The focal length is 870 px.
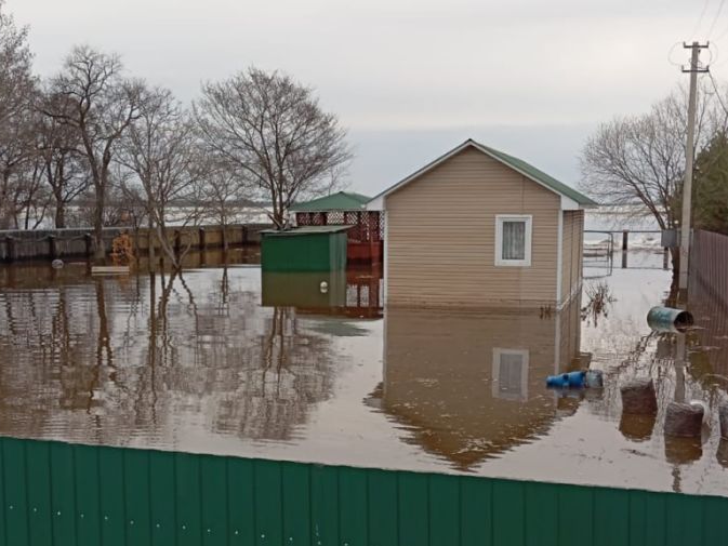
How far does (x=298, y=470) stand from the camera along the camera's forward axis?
4918 mm

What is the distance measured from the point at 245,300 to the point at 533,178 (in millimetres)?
9120

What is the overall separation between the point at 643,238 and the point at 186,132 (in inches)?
1631

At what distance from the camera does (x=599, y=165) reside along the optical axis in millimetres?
46096

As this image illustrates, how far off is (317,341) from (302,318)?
3.46 meters

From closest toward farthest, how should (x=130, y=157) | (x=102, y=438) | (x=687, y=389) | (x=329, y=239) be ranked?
(x=102, y=438), (x=687, y=389), (x=329, y=239), (x=130, y=157)

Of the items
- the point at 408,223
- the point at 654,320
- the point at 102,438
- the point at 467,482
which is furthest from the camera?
the point at 408,223

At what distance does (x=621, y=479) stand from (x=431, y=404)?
3755 millimetres

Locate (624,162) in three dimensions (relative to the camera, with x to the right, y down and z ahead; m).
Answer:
(13.37, -5.66, 44.89)

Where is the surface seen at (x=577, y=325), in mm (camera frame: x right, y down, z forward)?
(4948, 1231, 20313)

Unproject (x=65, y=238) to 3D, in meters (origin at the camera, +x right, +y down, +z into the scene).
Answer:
(-15.61, -1.81, 45.40)

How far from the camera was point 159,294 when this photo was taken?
27.1 m

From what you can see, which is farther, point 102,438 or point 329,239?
point 329,239

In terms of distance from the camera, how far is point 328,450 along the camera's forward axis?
10.0 meters

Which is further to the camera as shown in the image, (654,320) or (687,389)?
(654,320)

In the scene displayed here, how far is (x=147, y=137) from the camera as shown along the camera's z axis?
135 feet

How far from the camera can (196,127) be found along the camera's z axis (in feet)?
163

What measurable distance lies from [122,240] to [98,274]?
708cm

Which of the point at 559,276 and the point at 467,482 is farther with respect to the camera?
the point at 559,276

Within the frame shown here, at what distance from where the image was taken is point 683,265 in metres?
27.7

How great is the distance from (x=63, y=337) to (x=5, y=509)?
529 inches

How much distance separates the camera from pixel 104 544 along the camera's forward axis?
5.45 m

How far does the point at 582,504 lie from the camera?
4585 mm
